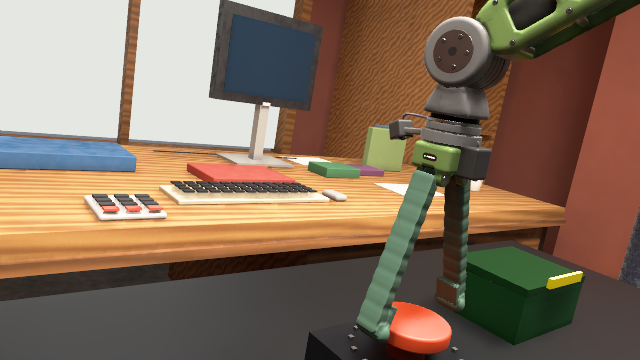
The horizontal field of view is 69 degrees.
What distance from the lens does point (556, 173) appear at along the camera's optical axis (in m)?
3.165

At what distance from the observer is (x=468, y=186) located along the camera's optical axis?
576 millimetres

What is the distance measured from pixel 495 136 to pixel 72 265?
3154mm

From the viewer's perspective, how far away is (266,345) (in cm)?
68.7

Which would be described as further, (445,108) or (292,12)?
(292,12)

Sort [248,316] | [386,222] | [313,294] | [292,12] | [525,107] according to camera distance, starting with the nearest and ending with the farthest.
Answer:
[248,316] < [313,294] < [386,222] < [525,107] < [292,12]

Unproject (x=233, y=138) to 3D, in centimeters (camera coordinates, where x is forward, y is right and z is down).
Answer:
(356.4, -66.1, -31.7)

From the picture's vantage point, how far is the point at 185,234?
1223 millimetres

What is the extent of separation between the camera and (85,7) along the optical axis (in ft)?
9.096

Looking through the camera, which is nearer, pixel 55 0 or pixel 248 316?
pixel 248 316

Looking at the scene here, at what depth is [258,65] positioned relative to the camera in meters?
2.184

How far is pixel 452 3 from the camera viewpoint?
3.013 meters

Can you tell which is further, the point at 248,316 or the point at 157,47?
the point at 157,47

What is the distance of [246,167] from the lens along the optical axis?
198.1 centimetres

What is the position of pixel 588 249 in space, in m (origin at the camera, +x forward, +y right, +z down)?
(2.652, 1.527, 0.395)

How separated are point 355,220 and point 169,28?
2.190 meters

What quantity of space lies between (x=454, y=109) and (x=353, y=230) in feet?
3.654

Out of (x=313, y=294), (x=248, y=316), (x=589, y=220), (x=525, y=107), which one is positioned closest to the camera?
(x=248, y=316)

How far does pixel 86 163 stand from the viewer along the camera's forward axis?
160.6cm

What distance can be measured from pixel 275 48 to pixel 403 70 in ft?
4.561

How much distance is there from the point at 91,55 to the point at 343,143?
75.92 inches

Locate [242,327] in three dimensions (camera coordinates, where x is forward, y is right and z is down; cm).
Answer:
(72.6, -12.1, 22.9)

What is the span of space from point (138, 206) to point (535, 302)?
3.102ft
